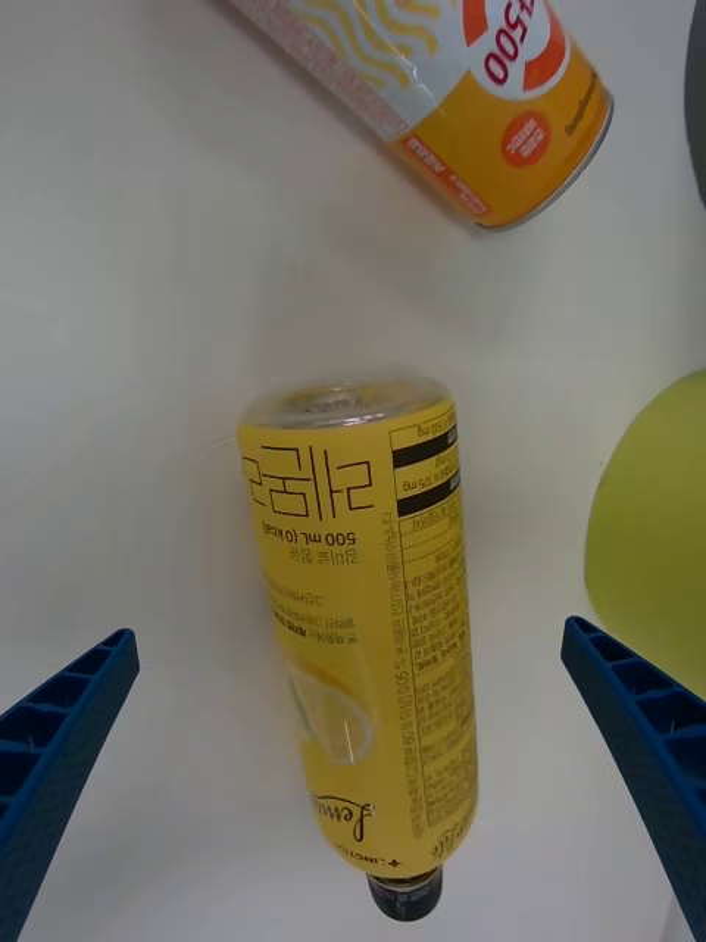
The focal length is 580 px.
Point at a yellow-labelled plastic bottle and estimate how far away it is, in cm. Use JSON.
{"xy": [362, 618], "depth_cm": 15.6}
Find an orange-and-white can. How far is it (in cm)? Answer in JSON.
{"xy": [456, 89], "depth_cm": 14.6}
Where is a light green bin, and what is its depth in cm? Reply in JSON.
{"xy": [656, 515], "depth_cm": 24.3}
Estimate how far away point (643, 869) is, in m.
0.384
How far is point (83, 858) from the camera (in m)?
0.204
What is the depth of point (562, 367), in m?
0.246
